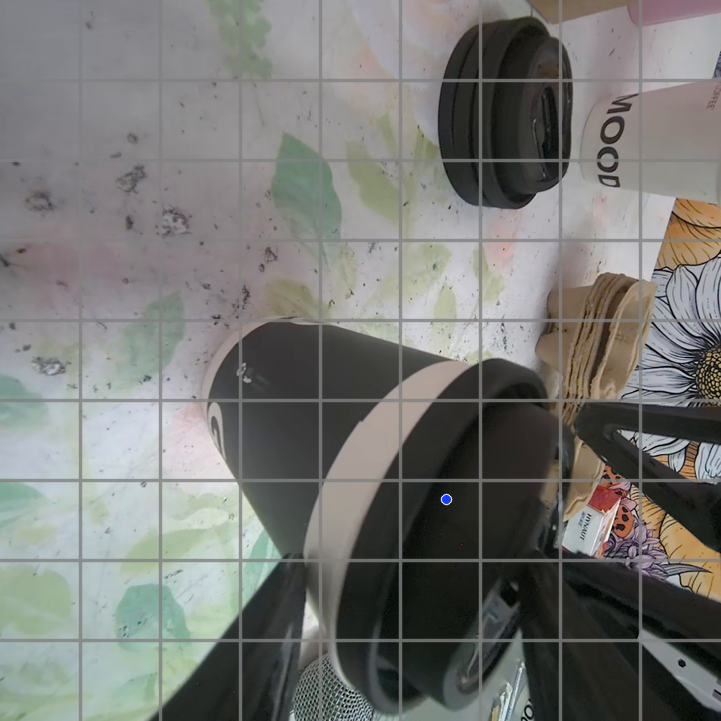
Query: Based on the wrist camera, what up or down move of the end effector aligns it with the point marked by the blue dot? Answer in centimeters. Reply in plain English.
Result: Should be 2.3 centimeters up.
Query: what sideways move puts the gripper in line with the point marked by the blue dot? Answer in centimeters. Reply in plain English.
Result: Should be 0.6 centimeters right.
